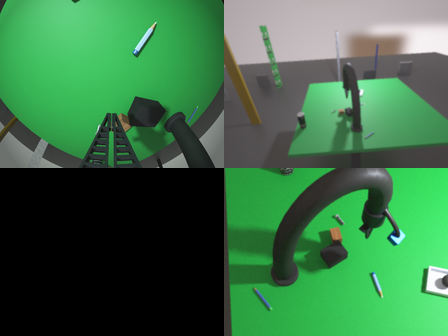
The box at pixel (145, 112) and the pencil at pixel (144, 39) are 15.0 centimetres apart.
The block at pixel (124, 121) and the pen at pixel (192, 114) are 31.8 centimetres apart.
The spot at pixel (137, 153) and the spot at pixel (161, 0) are 57.2 centimetres apart.
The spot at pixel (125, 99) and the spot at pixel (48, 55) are 21.7 centimetres apart.
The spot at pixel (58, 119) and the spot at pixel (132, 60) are 27.8 centimetres apart.
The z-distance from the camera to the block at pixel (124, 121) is 20.4 centimetres.
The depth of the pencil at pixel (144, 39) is 15.8 centimetres.
